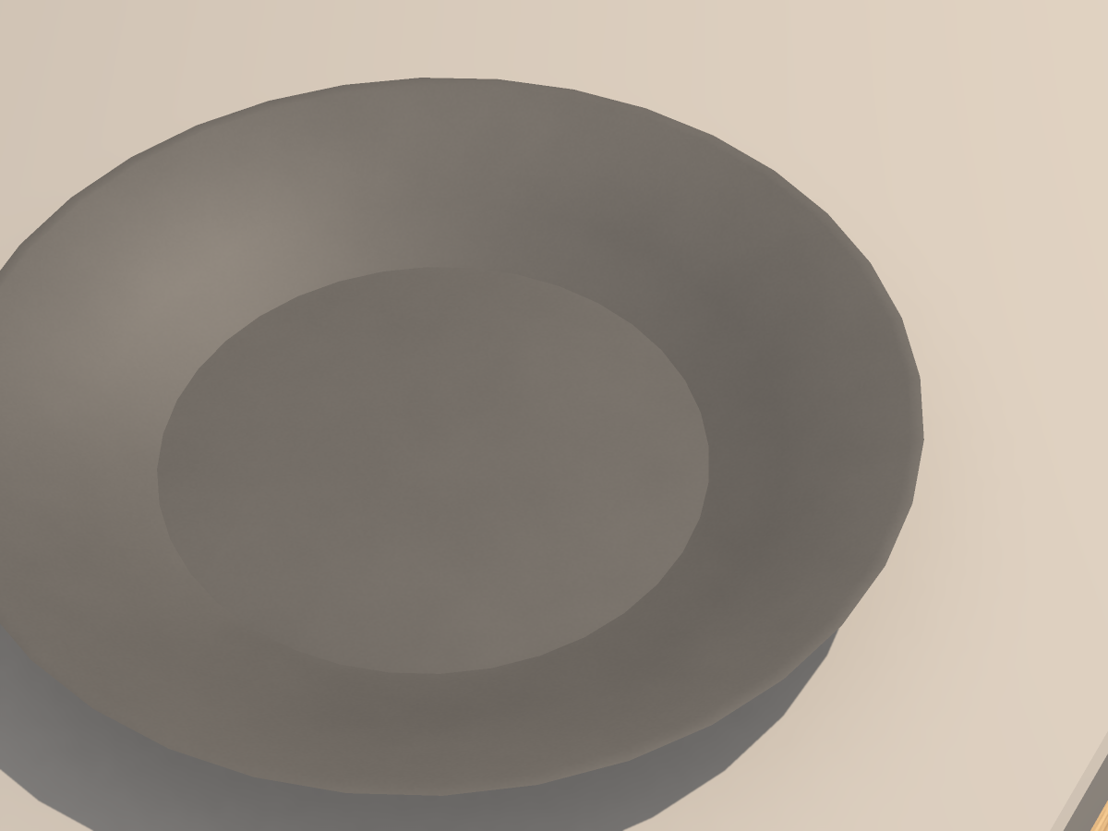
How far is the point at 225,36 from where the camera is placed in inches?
31.76

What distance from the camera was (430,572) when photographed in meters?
0.673

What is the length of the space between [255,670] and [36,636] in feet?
0.153

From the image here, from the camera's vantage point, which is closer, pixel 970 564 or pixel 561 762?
pixel 561 762

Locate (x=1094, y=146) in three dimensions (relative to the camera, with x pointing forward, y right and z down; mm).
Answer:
(775, 137, -68)

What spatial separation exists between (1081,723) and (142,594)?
0.203 metres

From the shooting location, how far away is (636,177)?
0.742 metres

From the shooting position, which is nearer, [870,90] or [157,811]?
[157,811]

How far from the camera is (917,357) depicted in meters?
0.724

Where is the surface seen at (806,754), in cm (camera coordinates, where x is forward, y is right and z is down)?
(64.3, 5.3, 7.1)

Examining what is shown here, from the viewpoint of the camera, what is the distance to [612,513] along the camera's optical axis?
0.685 m

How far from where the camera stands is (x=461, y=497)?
27.11 inches

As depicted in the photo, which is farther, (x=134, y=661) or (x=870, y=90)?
(x=870, y=90)

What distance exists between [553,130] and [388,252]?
0.051m

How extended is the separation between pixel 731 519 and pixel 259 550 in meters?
0.105

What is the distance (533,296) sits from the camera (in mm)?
733

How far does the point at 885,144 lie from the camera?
2.545 feet
